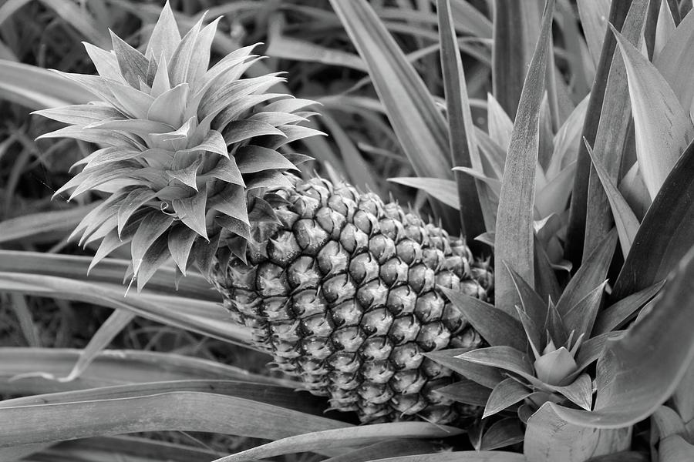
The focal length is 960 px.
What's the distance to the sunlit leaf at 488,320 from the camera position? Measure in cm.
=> 54.5cm
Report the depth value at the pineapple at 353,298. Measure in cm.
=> 53.3cm
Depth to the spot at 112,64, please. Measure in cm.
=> 50.7cm
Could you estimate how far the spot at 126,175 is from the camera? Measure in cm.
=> 48.7cm
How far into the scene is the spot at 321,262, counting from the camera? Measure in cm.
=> 51.9cm
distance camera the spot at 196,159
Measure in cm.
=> 50.0cm
